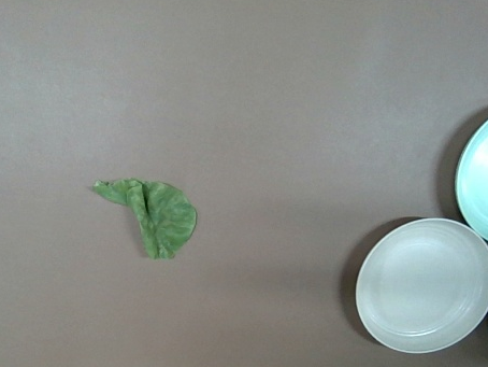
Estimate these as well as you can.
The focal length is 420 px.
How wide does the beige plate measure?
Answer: Looks like 7.8 inches.
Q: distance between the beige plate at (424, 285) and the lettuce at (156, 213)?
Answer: Approximately 15.6 inches.
